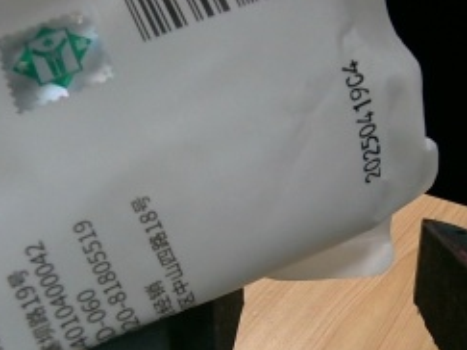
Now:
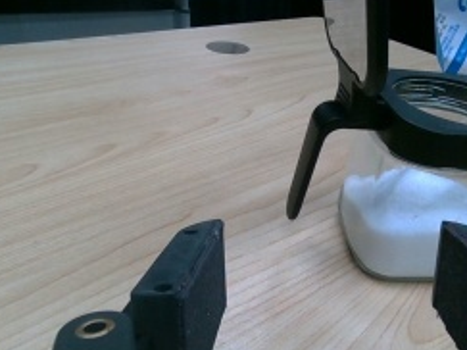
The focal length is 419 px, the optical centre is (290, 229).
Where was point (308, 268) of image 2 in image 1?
out of view
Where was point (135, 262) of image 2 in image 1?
out of view
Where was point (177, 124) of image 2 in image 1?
out of view
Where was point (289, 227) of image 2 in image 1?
out of view
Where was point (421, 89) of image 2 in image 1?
out of view
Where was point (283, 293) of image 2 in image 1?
out of view
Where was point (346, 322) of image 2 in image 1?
out of view
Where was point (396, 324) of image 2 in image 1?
out of view
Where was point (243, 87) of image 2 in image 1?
out of view
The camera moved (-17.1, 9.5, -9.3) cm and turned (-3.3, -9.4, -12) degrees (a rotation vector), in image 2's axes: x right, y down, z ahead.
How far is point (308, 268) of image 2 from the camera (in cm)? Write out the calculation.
In image 1: out of view, so can't triangulate
Estimated depth ≈ 20.8 cm
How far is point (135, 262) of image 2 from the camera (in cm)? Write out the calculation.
In image 1: out of view, so can't triangulate
Estimated depth ≈ 19.7 cm
